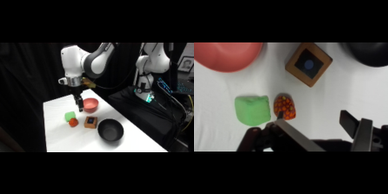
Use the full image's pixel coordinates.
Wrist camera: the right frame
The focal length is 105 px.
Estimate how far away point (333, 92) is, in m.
0.326
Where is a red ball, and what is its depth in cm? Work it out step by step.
Location: (284, 106)
Opposite edges: (273, 106), (293, 106)
Size in the image = 293 - 273 = 20 px
Physical size ≈ 5.7 cm
Depth = focal length · physical size / size in the image = 105 · 5.7 / 20 = 29.9 cm
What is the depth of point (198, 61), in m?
0.224
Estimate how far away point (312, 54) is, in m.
0.252
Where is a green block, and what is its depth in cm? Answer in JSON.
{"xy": [253, 110], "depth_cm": 29.3}
